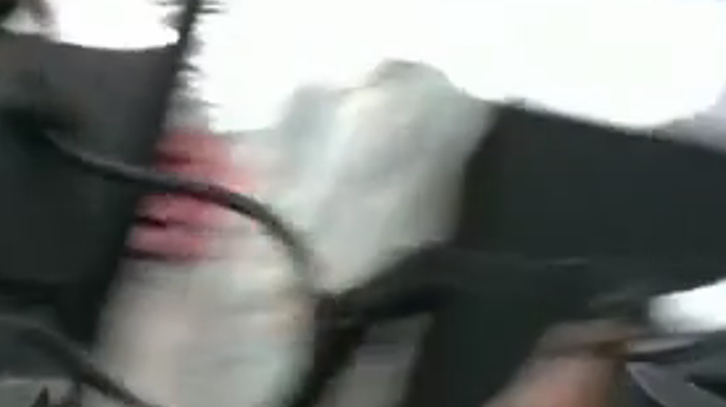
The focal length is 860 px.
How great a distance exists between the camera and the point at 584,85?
326.3cm

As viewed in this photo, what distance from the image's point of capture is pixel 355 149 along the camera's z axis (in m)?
1.890

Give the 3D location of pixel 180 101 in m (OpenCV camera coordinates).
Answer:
(-0.149, -0.082, 0.689)

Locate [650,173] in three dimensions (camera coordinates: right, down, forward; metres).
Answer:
(0.531, -0.052, 1.739)

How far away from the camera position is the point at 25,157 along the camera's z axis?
0.280m

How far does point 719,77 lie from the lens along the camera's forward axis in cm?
338.5

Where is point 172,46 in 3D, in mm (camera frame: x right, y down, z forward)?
(-152, -125, 677)

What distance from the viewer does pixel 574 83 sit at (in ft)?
10.659

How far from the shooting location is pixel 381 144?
6.216 feet

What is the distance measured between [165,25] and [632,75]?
2.875 metres

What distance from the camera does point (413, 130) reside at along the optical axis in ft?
6.269

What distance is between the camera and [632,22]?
332.2cm

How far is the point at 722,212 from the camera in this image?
1648mm
